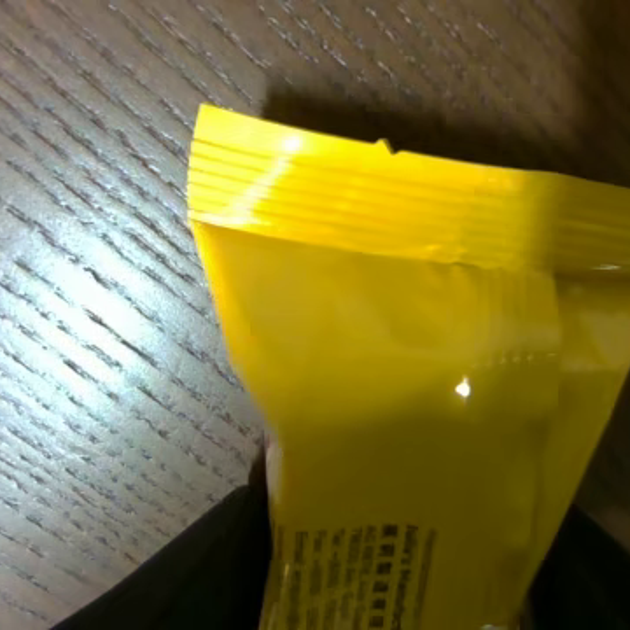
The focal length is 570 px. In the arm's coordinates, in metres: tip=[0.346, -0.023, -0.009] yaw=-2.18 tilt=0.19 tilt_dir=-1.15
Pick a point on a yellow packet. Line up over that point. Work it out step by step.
Yellow packet: at (447, 289)
Going straight down, the gripper lands at: (388, 516)
Offset right in the image ≈ 0.007 m
Offset up in the image ≈ 0.040 m
Image right, in the arm's axes = (cos(yaw), sin(yaw)) = (cos(-2.18), sin(-2.18)) = (-0.572, -0.820)
Image up, in the arm's axes = (-sin(yaw), cos(yaw)) = (0.820, -0.572)
Move = offset right × image right + offset up × image up = 0.007 × (-0.572, -0.820) + 0.040 × (0.820, -0.572) = (0.029, -0.029) m
New position = tip + move = (0.346, -0.023) + (0.029, -0.029) = (0.375, -0.052) m
Distance to move = √(0.029² + (-0.029)²) = 0.041 m
Already lined up (within 0.02 m)? 0.041 ≥ 0.02, so no
